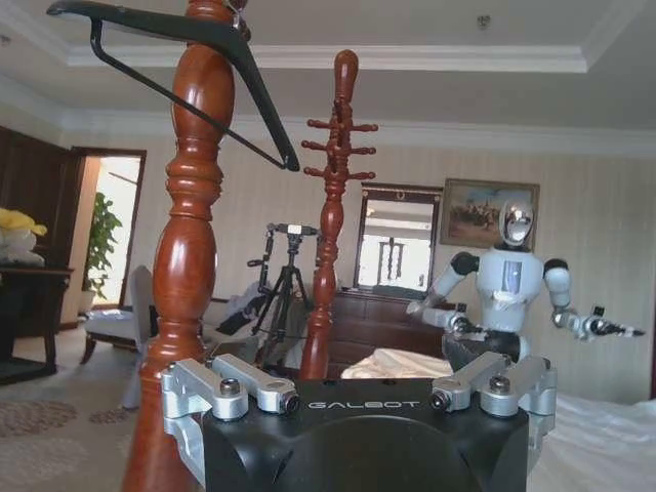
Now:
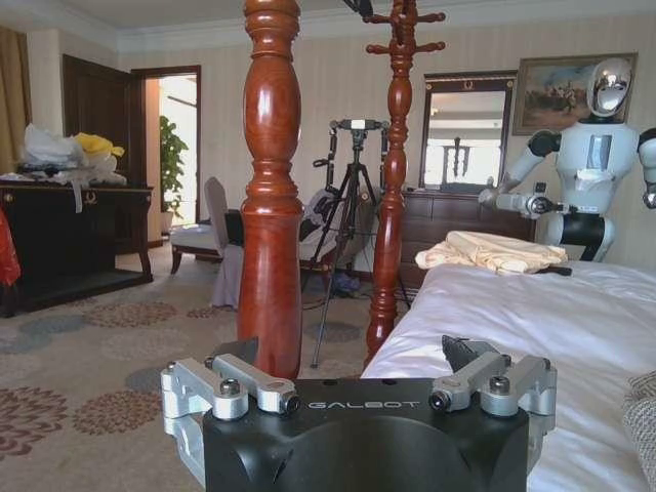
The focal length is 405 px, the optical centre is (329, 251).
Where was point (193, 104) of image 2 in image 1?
[134, 182]
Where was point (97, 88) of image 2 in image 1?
[31, 161]
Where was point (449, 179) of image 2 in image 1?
[383, 278]
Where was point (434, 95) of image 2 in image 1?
[369, 201]
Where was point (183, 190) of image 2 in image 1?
[111, 268]
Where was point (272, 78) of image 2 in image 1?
[186, 240]
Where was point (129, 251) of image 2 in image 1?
[34, 335]
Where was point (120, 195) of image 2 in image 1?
[33, 276]
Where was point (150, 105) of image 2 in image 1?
[87, 181]
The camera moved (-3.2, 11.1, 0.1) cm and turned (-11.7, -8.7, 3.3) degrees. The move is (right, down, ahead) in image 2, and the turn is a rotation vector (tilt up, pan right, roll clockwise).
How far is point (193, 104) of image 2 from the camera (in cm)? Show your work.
In image 1: (134, 182)
Lens distortion: small
With the camera's turn undone = (134, 182) rotated by (11.7, 8.7, -3.3) degrees = (191, 109)
Shift in y = 109 − 104 = 5 px, too small to triangulate
Depth by eye ≈ 452.0 cm
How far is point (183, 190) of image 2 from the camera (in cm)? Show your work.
In image 1: (111, 268)
Lens distortion: small
With the camera's turn undone = (111, 268) rotated by (11.7, 8.7, -3.3) degrees = (182, 196)
Shift in y = 196 − 190 = 6 px, too small to triangulate
Depth by eye ≈ 549.5 cm
